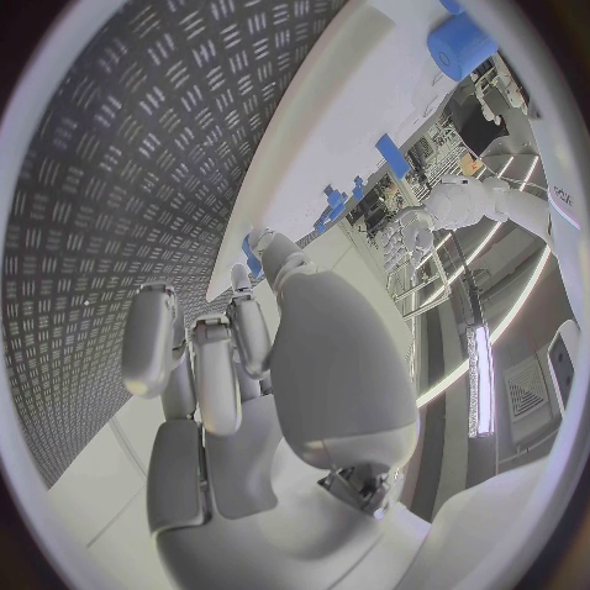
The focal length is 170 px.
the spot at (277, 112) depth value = 0.06 meters.
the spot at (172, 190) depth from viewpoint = 0.05 meters.
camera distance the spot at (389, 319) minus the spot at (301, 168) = 1.25 meters.
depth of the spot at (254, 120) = 0.05 meters.
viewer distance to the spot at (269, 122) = 0.06 meters.
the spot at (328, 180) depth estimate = 0.12 meters.
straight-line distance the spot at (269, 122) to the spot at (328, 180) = 0.07 meters.
